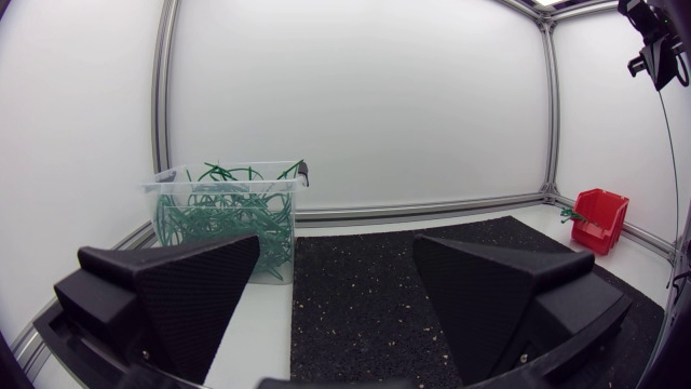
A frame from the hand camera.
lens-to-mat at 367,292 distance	329 millimeters
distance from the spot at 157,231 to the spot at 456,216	730 millimeters
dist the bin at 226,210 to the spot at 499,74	860 millimeters
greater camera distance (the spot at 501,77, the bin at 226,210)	the spot at 501,77
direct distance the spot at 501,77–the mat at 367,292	779 millimeters
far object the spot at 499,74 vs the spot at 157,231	the spot at 499,74
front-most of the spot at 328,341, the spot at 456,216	the spot at 328,341
